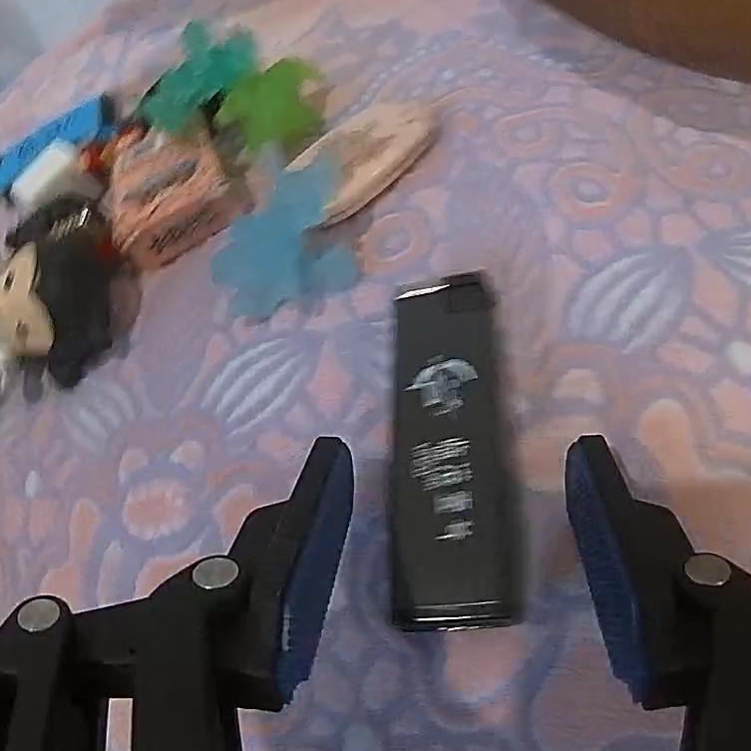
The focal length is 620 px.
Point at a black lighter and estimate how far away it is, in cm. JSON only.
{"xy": [453, 459], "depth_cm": 12.2}
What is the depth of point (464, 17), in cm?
25.0
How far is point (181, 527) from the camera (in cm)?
13.1
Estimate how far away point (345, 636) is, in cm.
11.1
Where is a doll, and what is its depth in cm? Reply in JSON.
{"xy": [34, 324], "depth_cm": 15.0}
